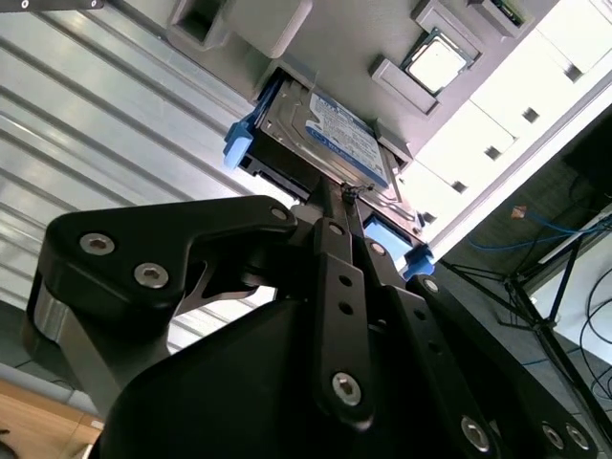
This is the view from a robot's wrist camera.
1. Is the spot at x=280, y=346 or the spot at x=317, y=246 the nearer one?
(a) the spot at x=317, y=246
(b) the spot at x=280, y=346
(b)
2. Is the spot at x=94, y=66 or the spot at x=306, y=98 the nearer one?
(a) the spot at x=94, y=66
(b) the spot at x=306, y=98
(b)
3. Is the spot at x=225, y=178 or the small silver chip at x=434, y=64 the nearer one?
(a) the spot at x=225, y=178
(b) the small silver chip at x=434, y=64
(b)
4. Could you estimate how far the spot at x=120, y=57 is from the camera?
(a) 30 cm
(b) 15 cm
(a)
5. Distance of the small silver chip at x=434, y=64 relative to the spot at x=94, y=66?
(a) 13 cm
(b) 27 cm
(b)
